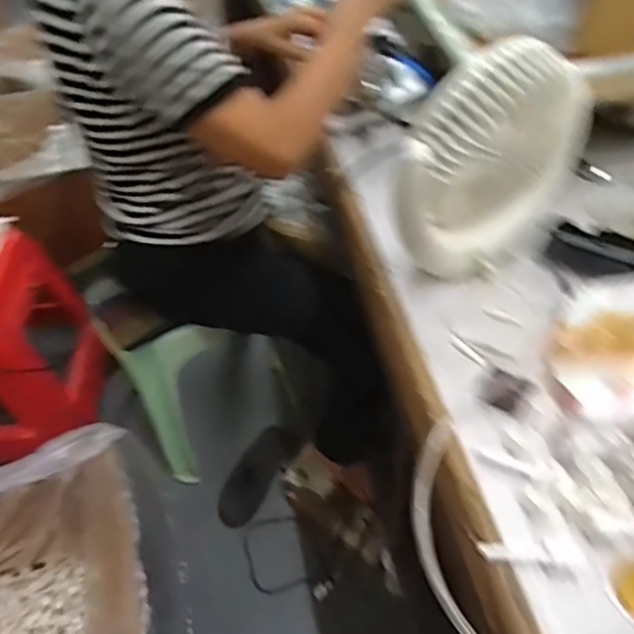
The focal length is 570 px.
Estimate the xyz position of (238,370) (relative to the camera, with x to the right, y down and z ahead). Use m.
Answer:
(-0.197, 0.135, 1.437)

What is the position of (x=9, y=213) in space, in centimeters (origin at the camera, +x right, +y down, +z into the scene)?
(-64.1, -21.6, 119.0)

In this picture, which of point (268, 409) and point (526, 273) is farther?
point (268, 409)

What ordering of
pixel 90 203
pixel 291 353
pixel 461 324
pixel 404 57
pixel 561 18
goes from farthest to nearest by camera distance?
pixel 291 353, pixel 90 203, pixel 404 57, pixel 561 18, pixel 461 324

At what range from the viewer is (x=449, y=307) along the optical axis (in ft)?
1.867

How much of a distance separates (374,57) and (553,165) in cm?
31.1

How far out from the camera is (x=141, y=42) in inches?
22.83

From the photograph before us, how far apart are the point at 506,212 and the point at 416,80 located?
0.321 metres

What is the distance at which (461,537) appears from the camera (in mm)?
429

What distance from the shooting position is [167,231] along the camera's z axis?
2.681 feet

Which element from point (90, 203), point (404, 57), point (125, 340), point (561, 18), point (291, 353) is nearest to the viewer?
point (561, 18)

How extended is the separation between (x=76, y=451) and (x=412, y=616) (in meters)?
0.628

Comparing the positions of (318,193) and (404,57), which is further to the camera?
(318,193)

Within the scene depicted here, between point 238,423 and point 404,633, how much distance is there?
0.619m

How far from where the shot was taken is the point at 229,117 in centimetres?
62.1

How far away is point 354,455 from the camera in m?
1.108

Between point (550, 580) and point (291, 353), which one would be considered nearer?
point (550, 580)

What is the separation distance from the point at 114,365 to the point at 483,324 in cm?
108.4

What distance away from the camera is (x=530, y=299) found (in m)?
0.560

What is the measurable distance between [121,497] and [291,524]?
487mm

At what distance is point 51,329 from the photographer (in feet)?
4.565

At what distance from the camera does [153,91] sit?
0.616 metres

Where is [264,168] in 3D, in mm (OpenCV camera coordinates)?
(-63, -178, 685)
